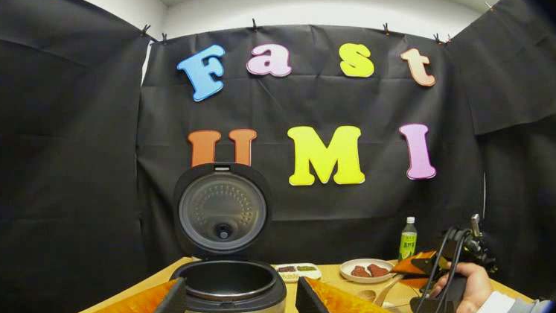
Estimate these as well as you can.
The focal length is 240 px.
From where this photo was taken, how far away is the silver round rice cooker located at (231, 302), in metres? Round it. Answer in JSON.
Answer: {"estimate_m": 0.29}
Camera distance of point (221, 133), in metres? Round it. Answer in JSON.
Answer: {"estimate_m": 1.09}
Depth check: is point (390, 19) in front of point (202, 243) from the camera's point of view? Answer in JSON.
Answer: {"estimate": false}
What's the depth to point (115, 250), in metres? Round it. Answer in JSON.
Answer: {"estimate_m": 0.79}
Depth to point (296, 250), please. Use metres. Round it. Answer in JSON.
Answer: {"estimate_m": 0.97}
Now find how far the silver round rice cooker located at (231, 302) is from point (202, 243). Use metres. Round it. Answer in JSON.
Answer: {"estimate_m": 0.22}
